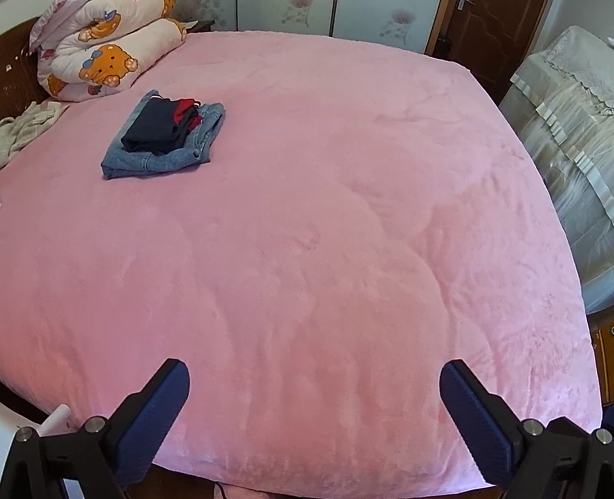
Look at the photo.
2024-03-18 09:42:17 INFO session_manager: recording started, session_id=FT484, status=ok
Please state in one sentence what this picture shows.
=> The picture shows a bedroom with a large bed covered in pink fabric, seen from above with two dark gripper fingers at the lower edge.
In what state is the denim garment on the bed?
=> The denim garment is folded.
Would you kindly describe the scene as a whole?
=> A large bed with a plush pink cover fills most of the view, with a small stack of clothes and some bedding with a cartoon bear print on it. Pale panels with a floral design and a brown door stand in the background, and an object draped in a white, ruffled cover is on the right. The two dark fingers of a gripper reach in from the bottom corners.
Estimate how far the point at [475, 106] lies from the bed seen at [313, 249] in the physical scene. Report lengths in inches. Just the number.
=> 37.8
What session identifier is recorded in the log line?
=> The session identifier is FT484.
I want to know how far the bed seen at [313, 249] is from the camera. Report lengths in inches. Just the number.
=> 19.9
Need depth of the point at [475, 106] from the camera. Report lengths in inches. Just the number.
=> 36.7
